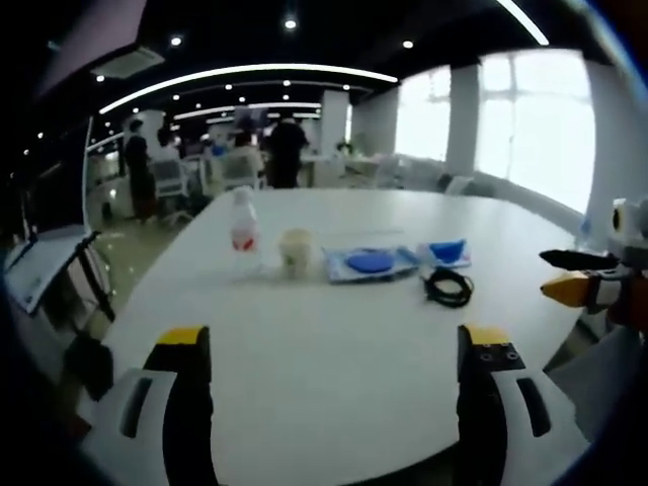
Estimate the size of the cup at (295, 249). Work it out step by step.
Physical size ≈ 9.6 cm
Opposite edges: (295, 229), (295, 276)
Size in pixels = 276 - 229 = 47 px
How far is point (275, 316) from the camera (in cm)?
31.7
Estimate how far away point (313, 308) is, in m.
0.34
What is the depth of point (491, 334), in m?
0.08
